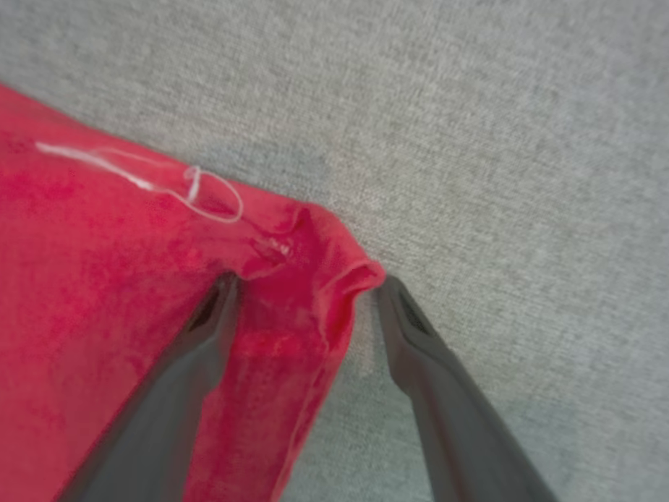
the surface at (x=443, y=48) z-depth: 4 in
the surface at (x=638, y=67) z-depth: 4 in
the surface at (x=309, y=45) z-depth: 3 in
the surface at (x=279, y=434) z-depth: 4 in
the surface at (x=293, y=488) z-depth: 4 in
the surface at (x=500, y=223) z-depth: 4 in
